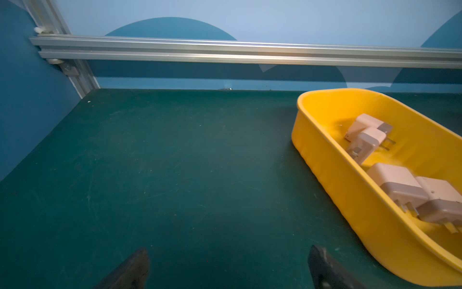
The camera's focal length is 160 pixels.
Measured left/right from the fingertips, the yellow box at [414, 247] sits 136 mm right.
For pointing at the yellow box, the required shift in the wrist image is down.
Only counting the approach direction, the yellow box is forward of the fingertip plane by 13 mm.
